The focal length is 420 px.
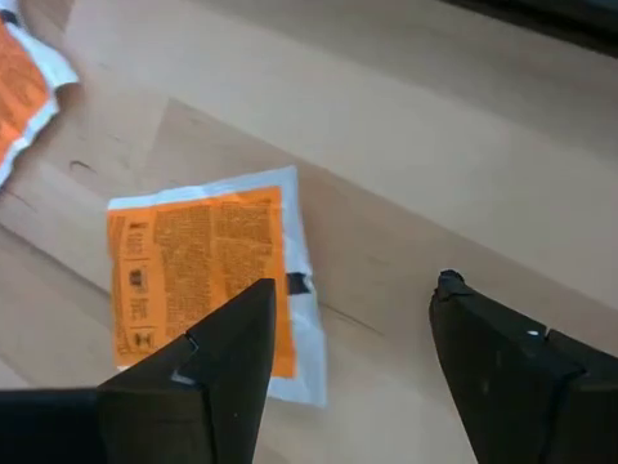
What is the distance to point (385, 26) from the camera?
11.9cm

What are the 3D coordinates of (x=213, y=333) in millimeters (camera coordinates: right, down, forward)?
(-17, 18, 74)

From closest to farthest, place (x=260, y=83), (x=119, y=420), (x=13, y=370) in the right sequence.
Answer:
(x=119, y=420), (x=260, y=83), (x=13, y=370)

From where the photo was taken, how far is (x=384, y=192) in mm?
121

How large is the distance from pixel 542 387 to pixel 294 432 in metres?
0.093

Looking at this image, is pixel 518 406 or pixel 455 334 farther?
pixel 455 334

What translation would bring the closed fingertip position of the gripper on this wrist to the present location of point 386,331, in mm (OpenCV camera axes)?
(9, 10, 13)

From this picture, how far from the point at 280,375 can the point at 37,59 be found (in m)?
0.141

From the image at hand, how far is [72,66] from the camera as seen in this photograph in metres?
0.158

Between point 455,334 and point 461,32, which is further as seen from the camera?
point 461,32

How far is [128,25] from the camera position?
150 mm

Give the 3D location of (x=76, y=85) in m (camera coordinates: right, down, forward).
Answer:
(-0.087, -0.055, 0.159)

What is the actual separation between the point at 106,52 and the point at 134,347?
0.346ft

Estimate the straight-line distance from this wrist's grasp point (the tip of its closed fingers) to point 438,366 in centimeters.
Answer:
3.0

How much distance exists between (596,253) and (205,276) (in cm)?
10.8

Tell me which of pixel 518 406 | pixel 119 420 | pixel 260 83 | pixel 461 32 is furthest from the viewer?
pixel 260 83

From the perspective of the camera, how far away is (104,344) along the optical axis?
163 mm

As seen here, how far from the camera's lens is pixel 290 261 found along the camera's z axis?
0.397ft

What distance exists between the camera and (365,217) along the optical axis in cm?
12.3

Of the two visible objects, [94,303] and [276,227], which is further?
[94,303]

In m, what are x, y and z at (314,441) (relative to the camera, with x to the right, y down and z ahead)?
(0.002, 0.066, 0.132)

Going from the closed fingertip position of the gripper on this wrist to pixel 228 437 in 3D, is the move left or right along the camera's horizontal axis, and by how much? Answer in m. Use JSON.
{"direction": "left", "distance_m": 0.027}

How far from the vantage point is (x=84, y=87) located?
0.158 meters

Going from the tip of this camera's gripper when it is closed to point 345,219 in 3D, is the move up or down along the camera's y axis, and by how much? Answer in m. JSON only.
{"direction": "up", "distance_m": 0.022}

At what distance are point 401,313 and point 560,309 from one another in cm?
4.1

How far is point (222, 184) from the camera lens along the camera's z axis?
0.131 metres

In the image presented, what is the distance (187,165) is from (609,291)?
129 mm
